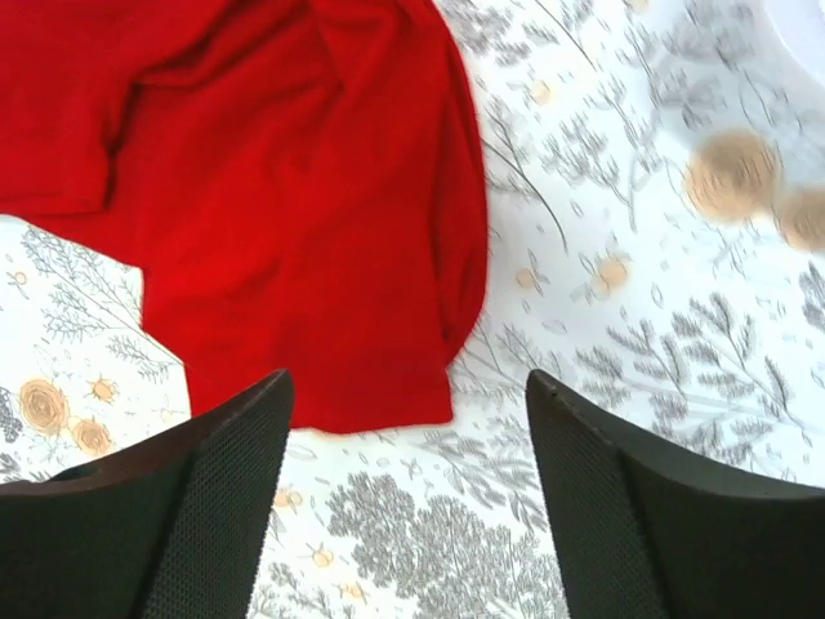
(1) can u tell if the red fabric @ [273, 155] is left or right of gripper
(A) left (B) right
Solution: (A) left
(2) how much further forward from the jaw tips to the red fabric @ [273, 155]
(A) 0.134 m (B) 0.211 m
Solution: (A) 0.134 m
